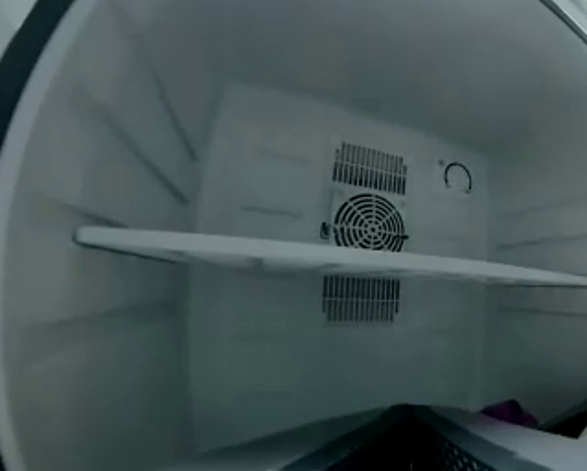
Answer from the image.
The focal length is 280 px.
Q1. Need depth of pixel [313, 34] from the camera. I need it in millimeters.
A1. 219 mm

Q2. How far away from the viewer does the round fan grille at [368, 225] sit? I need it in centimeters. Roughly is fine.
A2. 29 cm

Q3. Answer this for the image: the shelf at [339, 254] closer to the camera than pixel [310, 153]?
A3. yes

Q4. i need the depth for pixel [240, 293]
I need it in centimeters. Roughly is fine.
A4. 28 cm

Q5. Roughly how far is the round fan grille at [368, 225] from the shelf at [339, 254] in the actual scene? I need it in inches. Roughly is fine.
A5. 7 in

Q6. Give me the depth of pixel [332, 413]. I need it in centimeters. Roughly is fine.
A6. 27 cm

